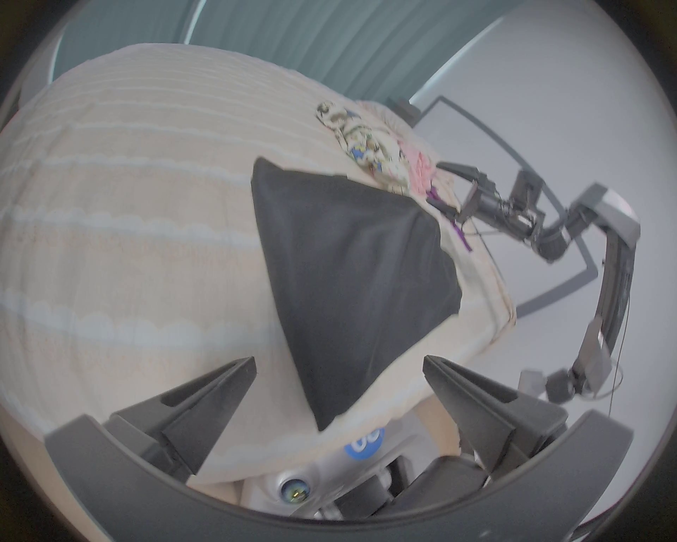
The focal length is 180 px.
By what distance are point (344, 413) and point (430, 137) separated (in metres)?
1.50

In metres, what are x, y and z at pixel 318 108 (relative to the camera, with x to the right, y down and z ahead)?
(-0.045, -0.392, 0.351)

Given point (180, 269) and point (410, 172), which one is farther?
point (410, 172)

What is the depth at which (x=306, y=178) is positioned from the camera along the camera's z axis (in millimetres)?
179

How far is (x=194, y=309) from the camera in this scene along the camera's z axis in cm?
9.6

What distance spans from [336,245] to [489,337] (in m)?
0.48

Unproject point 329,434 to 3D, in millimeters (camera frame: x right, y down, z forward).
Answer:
(-6, 120, 106)

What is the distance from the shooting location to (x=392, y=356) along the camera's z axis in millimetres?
155

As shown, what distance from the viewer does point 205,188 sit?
5.32 inches

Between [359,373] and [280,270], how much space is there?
97mm

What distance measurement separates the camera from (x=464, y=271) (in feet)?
1.38

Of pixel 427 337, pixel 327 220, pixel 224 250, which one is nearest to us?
pixel 224 250

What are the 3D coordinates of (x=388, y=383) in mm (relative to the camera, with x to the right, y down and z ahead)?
(48, 105, 151)

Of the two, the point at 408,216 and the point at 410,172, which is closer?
the point at 408,216

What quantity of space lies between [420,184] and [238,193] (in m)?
0.50

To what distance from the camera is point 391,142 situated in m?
0.35

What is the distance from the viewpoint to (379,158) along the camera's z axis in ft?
1.00

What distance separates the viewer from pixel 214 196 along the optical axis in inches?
5.43

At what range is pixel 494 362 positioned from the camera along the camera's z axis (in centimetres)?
66.1

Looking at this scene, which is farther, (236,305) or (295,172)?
(295,172)

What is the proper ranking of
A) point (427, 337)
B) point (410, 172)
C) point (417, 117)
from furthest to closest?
point (417, 117) > point (410, 172) > point (427, 337)

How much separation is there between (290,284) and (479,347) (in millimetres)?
404

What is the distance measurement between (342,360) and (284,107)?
48.2 cm
